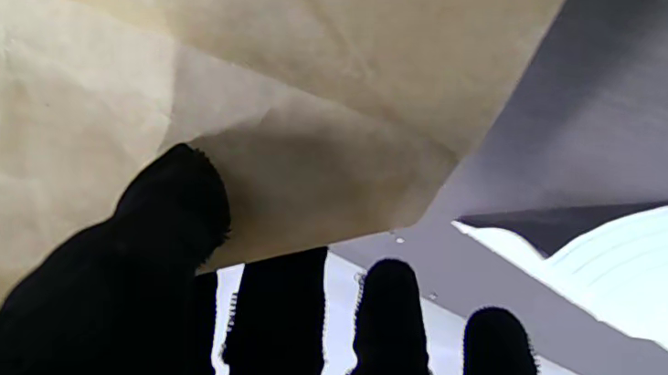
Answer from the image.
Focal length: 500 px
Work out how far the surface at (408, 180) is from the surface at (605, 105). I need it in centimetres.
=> approx. 5.5 cm
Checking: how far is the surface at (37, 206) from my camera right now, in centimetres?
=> approx. 14.2 cm
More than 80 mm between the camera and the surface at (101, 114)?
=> yes
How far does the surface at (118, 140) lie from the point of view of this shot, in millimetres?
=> approx. 131 mm
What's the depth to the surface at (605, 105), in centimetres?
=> approx. 13.4 cm
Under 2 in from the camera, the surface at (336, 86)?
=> no
